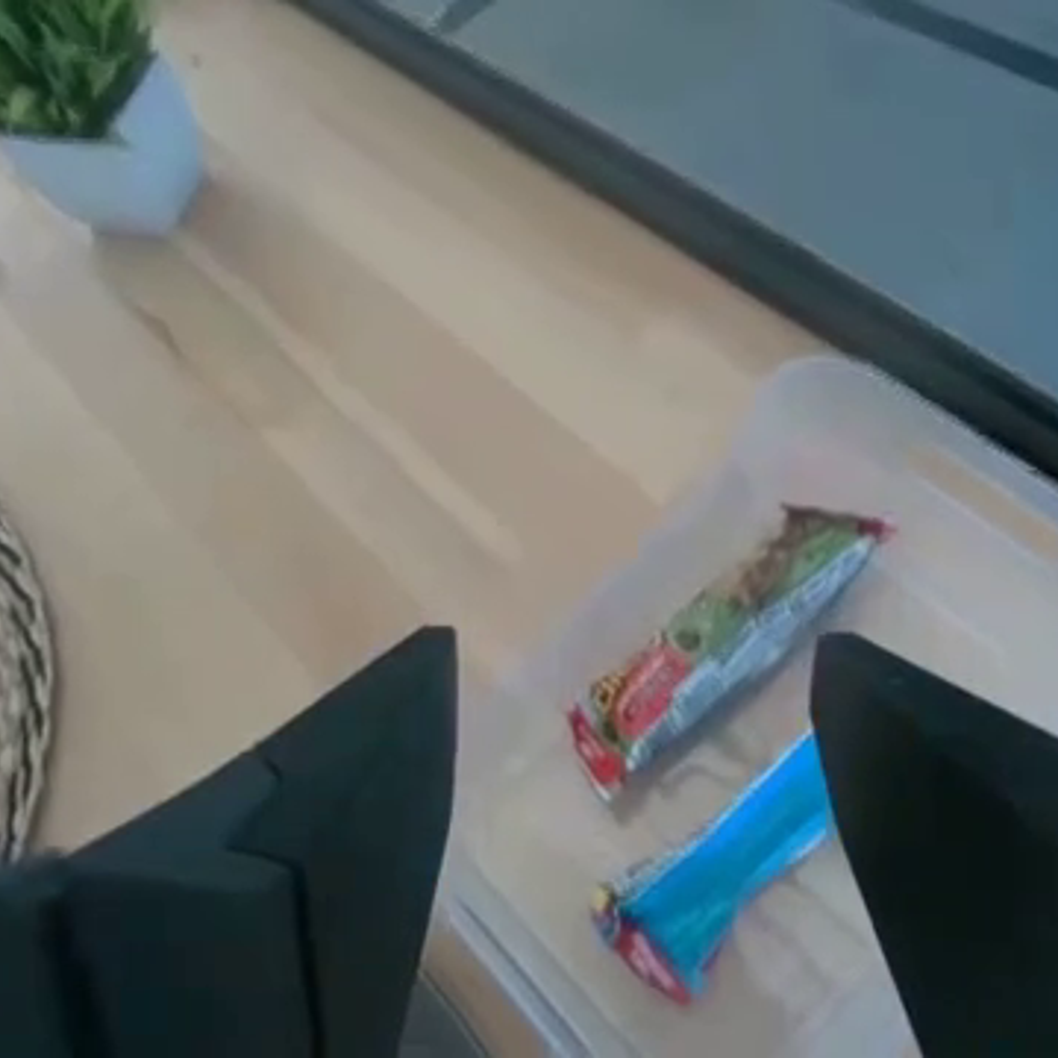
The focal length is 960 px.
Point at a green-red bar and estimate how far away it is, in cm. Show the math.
Location: (736, 648)
Edges: (585, 765), (857, 514)
Apparent size = √((857 − 585)² + (765 − 514)²) = 370 px
True size ≈ 12.6 cm
Depth = focal length × true size / apparent size = 960 × 12.6 / 370 = 32.7 cm
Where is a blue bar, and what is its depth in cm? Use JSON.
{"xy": [721, 865], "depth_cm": 29.5}
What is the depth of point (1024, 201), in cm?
140.4
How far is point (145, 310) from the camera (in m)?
0.468
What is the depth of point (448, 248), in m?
0.457
